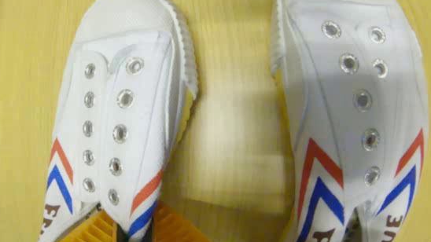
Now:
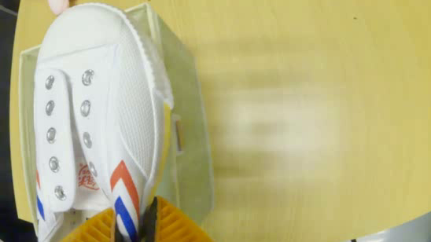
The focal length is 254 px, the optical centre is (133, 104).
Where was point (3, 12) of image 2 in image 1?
out of view
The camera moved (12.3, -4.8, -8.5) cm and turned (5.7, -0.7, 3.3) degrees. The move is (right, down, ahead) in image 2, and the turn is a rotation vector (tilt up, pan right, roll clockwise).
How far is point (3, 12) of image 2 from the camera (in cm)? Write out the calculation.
Match in image 1: out of view, so can't triangulate
Depth ≈ 81.2 cm
